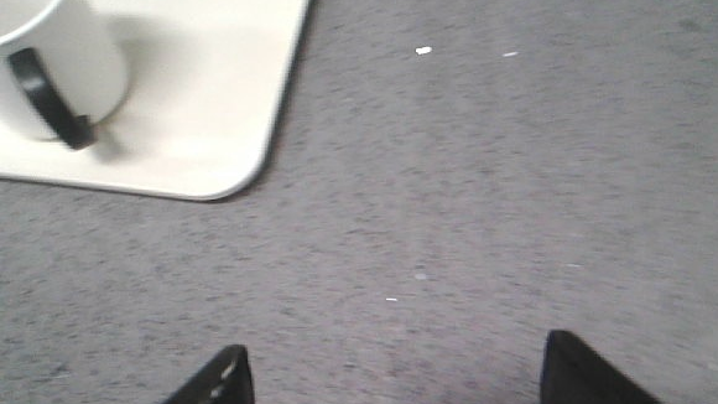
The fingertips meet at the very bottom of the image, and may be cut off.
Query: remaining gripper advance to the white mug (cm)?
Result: approx. 25 cm
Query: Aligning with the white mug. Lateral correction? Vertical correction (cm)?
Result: 19 cm to the left, 2 cm up
